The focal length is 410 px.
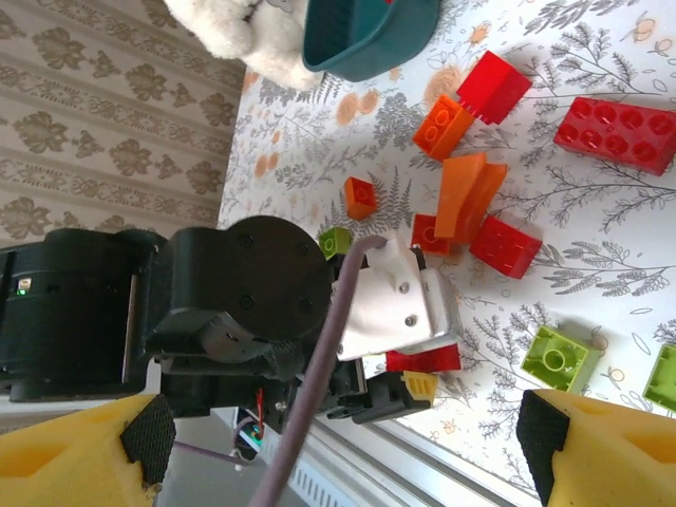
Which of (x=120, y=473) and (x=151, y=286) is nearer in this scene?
(x=120, y=473)

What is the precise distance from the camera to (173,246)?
0.537 ft

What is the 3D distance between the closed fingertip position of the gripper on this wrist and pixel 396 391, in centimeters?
18.7

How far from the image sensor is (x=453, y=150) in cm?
36.3

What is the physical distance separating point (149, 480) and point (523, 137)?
12.62 inches

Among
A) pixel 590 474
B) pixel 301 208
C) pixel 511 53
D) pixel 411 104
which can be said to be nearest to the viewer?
pixel 590 474

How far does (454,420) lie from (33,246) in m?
0.30

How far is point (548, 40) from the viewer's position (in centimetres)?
30.9

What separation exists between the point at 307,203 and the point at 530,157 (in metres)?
0.30

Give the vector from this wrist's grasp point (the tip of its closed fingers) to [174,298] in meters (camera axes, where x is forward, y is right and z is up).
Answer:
(0.059, -0.063, 0.019)

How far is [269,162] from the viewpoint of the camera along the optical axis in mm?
643

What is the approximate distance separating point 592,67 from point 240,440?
1.921ft

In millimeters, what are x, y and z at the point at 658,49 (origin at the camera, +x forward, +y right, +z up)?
(251, 195, 126)

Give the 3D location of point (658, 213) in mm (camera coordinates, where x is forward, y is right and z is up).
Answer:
(238, 185, 23)

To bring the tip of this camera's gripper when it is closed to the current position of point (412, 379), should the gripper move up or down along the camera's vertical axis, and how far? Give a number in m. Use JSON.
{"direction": "down", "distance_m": 0.052}

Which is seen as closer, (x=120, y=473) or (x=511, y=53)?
(x=120, y=473)

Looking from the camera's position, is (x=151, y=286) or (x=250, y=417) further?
(x=250, y=417)

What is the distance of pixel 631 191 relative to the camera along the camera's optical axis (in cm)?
25.0

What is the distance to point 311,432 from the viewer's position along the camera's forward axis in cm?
45.5

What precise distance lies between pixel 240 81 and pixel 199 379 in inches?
24.87

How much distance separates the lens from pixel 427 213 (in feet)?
1.24

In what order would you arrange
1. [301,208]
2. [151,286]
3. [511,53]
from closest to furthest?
[151,286] < [511,53] < [301,208]

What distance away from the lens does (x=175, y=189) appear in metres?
0.79

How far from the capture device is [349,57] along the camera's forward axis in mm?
410

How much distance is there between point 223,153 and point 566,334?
29.29 inches

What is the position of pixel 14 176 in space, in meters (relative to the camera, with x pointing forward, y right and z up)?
(0.641, -0.514, 0.120)

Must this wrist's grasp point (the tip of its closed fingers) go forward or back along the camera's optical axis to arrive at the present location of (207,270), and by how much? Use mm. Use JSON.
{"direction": "forward", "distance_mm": 65}
